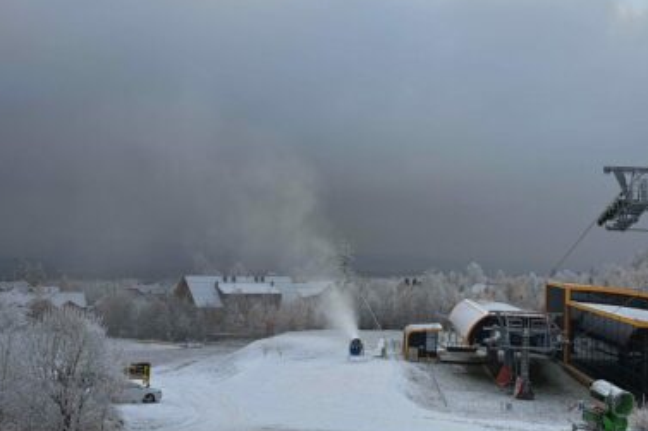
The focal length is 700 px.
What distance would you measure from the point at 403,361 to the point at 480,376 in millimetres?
8547

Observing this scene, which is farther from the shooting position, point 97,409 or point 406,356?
point 406,356

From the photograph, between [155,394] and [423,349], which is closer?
[155,394]

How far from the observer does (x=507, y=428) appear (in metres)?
38.2

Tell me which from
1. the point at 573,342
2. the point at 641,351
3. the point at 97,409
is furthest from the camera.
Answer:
the point at 573,342

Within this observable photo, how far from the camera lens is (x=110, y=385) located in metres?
46.0

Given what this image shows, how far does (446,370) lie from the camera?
70366mm

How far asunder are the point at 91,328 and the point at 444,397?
1112 inches

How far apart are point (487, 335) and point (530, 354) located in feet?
30.5

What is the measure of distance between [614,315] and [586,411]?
34453 mm

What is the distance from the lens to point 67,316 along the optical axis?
48902 millimetres

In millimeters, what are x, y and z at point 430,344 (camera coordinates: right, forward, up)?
(11952, 76849, -14418)

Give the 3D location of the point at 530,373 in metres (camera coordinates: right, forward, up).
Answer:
(21.02, 69.29, -16.14)

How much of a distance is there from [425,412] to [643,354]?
22274 mm

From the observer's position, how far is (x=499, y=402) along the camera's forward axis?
56.5 metres

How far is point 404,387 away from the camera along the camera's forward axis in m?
60.0

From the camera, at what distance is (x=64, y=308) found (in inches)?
2022

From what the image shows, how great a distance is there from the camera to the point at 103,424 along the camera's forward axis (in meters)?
45.1

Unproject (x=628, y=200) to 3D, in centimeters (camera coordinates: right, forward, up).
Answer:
(1208, 2683, 59)

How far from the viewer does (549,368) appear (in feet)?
240

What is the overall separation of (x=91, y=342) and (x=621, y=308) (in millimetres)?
52013

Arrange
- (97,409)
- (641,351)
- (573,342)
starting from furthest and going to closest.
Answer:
1. (573,342)
2. (641,351)
3. (97,409)

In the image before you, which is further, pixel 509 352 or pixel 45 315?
pixel 509 352
